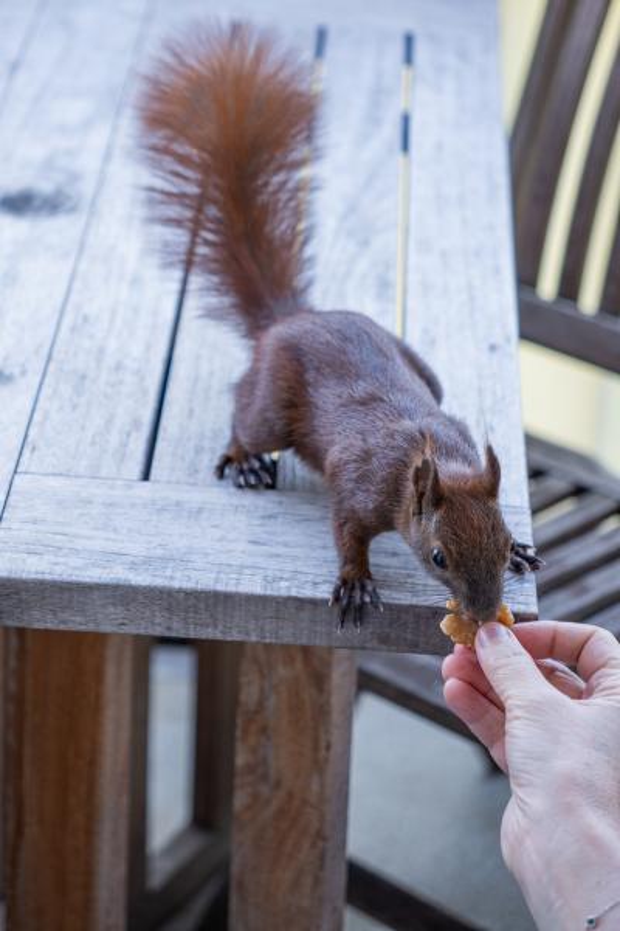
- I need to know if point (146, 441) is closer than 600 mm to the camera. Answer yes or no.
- No
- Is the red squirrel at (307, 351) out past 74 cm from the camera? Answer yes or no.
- Yes
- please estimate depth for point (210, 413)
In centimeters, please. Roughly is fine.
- 106 cm
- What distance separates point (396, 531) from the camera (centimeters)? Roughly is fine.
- 100 cm
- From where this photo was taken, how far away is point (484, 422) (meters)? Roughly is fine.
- 1.05 m
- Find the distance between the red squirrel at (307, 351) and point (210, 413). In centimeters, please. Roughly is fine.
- 5 cm
